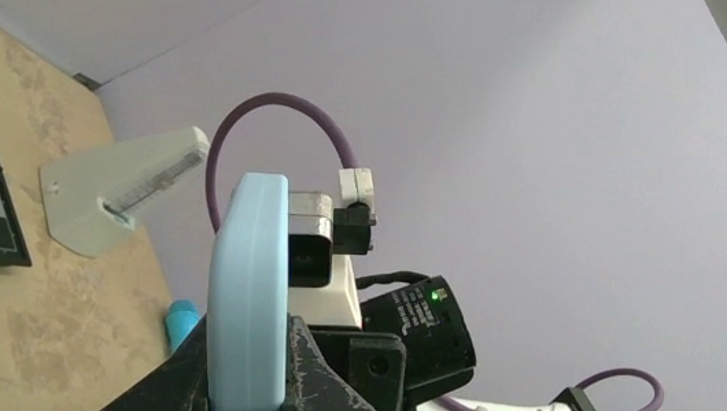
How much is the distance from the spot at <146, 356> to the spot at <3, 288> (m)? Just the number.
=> 0.249
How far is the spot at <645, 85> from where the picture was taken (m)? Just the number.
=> 0.913
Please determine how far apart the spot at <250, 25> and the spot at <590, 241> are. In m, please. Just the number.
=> 0.633
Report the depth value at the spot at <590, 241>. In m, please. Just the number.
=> 0.870
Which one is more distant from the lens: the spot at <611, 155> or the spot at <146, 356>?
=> spot at <611, 155>
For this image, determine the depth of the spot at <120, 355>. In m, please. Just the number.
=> 0.661
